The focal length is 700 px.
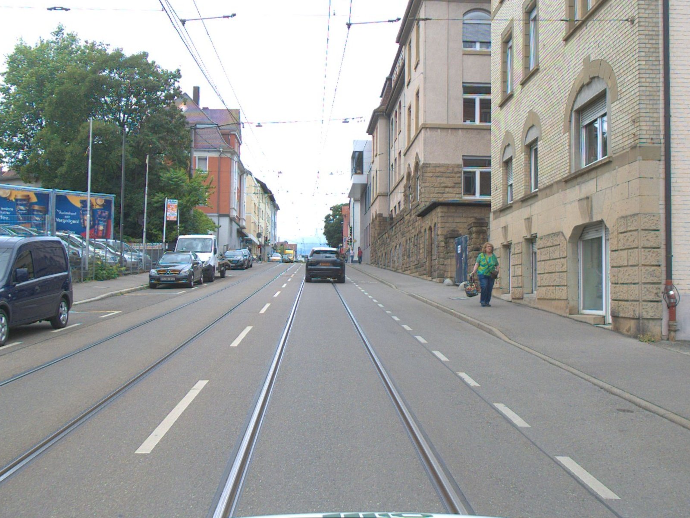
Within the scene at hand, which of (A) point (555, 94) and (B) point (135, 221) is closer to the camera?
(A) point (555, 94)

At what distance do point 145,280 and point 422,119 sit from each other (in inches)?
687

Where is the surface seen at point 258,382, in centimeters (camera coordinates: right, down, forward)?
(-105, 141, 840)

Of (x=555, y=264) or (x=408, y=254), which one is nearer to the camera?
(x=555, y=264)

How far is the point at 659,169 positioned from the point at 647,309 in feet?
8.00

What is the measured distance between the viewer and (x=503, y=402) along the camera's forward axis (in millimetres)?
7407

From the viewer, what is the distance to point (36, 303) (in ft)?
40.6

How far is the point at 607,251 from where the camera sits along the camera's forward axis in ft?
48.7

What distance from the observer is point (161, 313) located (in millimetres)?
16976

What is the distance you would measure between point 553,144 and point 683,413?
11.5m

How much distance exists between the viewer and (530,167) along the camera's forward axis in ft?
65.3

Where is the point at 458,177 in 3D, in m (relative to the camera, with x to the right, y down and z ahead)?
(6.29, -4.31, 38.56)

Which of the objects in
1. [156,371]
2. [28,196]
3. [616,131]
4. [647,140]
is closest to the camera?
[156,371]

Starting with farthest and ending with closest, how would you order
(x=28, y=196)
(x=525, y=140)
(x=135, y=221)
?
(x=135, y=221)
(x=28, y=196)
(x=525, y=140)

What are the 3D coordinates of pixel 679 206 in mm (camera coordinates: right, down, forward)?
(6161, -912, 12842)

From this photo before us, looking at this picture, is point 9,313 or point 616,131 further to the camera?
point 616,131

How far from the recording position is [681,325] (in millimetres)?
12665

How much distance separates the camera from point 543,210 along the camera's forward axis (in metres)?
18.2

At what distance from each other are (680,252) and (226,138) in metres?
66.2

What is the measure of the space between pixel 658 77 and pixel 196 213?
49110 mm

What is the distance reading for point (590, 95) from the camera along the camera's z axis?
15278 mm

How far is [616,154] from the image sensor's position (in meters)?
13.8

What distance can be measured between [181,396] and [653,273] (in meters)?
9.07
